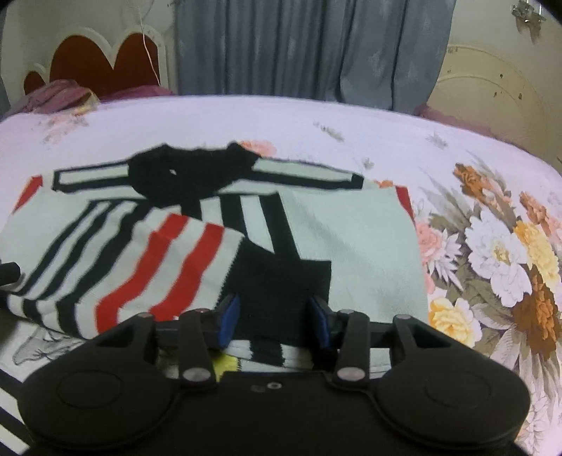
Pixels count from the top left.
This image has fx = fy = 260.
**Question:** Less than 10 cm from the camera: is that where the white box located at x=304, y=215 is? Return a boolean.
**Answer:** There isn't a white box in this view.

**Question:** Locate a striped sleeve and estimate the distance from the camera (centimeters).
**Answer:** x=140, y=266, 18.2 cm

